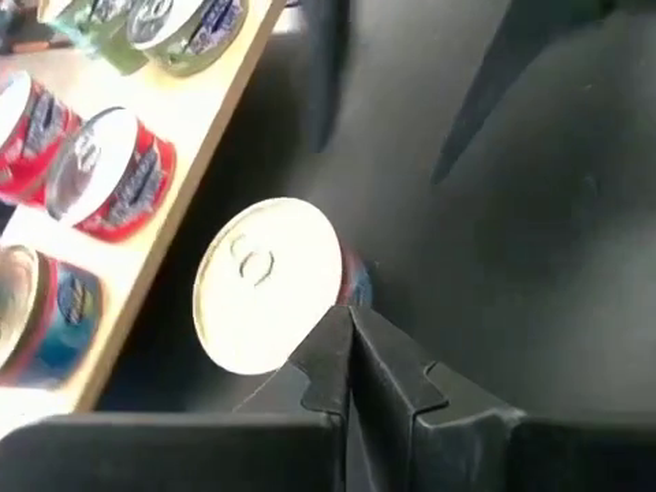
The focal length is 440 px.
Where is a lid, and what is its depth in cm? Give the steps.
Location: (88, 168)
Edges: (58, 219), (123, 108)
Apparent span = sqrt((123 - 58)^2 + (219 - 108)^2) = 129 px
Physical span ≈ 8.2 cm
Depth = focal length * physical span / apparent span = 440 * 8.2 / 129 = 28.0 cm
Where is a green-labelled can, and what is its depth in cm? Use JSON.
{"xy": [182, 32], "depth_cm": 28.7}
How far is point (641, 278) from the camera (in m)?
0.173
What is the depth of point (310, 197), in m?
0.276
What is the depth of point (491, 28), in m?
0.253
